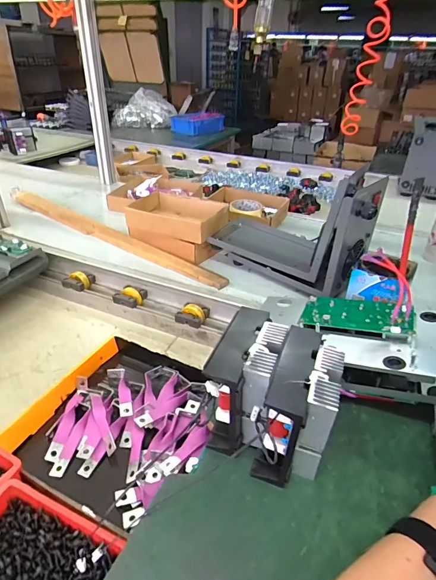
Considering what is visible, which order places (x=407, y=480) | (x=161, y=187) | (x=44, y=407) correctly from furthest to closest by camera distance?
(x=161, y=187), (x=44, y=407), (x=407, y=480)

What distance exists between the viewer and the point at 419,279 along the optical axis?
863 millimetres

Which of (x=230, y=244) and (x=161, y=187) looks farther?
(x=161, y=187)

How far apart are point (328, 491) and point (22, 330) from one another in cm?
63.4

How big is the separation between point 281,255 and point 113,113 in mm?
1772

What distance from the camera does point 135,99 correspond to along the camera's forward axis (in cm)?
216.7

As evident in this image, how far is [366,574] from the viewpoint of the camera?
285 millimetres

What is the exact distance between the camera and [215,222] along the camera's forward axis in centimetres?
81.4

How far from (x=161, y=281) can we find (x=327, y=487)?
504 mm

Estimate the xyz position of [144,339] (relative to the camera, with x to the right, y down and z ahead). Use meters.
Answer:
(-0.146, 0.098, 0.731)

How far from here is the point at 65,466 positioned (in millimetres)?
502

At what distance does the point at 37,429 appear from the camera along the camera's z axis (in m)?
0.545

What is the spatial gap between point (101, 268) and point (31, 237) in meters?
0.239

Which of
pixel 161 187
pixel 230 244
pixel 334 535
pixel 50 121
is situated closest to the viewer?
pixel 334 535

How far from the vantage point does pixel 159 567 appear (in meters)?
0.344

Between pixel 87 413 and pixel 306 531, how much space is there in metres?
0.345

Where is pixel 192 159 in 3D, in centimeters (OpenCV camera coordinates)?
(-11.8, -61.1, 173.4)

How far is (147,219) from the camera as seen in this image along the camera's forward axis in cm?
83.2

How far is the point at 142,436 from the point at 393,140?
1.904 m

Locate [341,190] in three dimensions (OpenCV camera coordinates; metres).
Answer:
(0.208, -0.168, 0.622)

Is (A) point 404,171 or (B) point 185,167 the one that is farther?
(B) point 185,167

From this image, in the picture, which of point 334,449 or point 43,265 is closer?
point 334,449

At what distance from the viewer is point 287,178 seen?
157.6 cm
